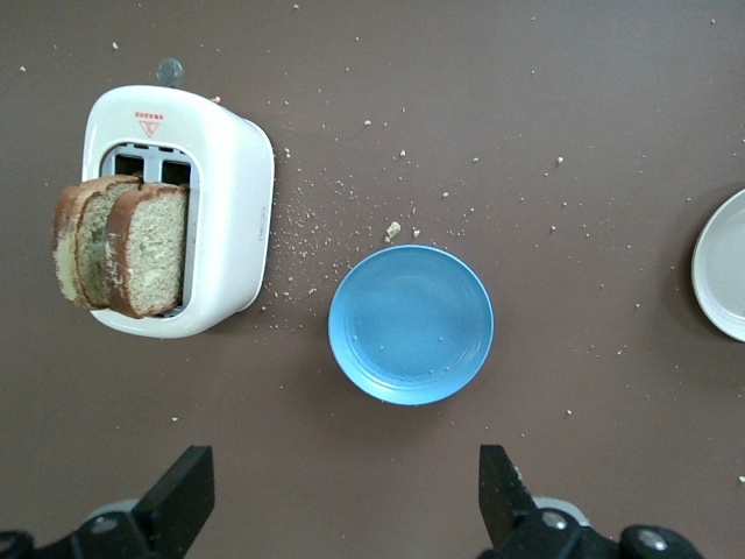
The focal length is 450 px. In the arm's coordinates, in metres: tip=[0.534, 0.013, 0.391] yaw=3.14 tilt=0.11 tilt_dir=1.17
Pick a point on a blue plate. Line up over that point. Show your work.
Blue plate: at (412, 317)
Spot straight below the gripper: (380, 276)
Gap right in the image: about 0.038 m
Gap up in the image: about -0.053 m
Image right, in the arm's axes = (cos(yaw), sin(yaw)) = (cos(3.14), sin(3.14)) = (-1.000, 0.002)
Image up, in the arm's axes = (-sin(yaw), cos(yaw)) = (-0.002, -1.000)
Move = gap right * image right + gap up * image up = 0.038 * (-1.000, 0.002) + (-0.053) * (-0.002, -1.000) = (-0.038, 0.053) m
Target = tip + move = (0.534, 0.013) + (-0.038, 0.053) = (0.496, 0.066) m
Length of the move = sqrt((-0.038)^2 + 0.053^2) = 0.065 m
Lined up to begin with (within 0.02 m)? 0.065 >= 0.02, so no
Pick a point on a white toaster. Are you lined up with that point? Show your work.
White toaster: at (171, 134)
Spot straight below the gripper: (380, 276)
Gap right in the image: about -0.169 m
Gap up in the image: about 0.150 m
Image right, in the arm's axes = (cos(yaw), sin(yaw)) = (cos(3.14), sin(3.14)) = (-1.000, 0.002)
Image up, in the arm's axes = (-sin(yaw), cos(yaw)) = (-0.002, -1.000)
Move = gap right * image right + gap up * image up = -0.169 * (-1.000, 0.002) + 0.150 * (-0.002, -1.000) = (0.169, -0.150) m
Target = tip + move = (0.534, 0.013) + (0.169, -0.150) = (0.703, -0.137) m
Length of the move = sqrt(0.169^2 + (-0.150)^2) = 0.226 m
Lined up (within 0.02 m)? 0.226 >= 0.02, so no
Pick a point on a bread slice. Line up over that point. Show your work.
Bread slice: at (146, 227)
Spot straight below the gripper: (380, 276)
Gap right in the image: about -0.173 m
Gap up in the image: about 0.075 m
Image right, in the arm's axes = (cos(yaw), sin(yaw)) = (cos(3.14), sin(3.14)) = (-1.000, 0.002)
Image up, in the arm's axes = (-sin(yaw), cos(yaw)) = (-0.002, -1.000)
Move = gap right * image right + gap up * image up = -0.173 * (-1.000, 0.002) + 0.075 * (-0.002, -1.000) = (0.173, -0.075) m
Target = tip + move = (0.534, 0.013) + (0.173, -0.075) = (0.707, -0.062) m
Length of the move = sqrt(0.173^2 + (-0.075)^2) = 0.189 m
Lined up to begin with (within 0.02 m)? 0.189 >= 0.02, so no
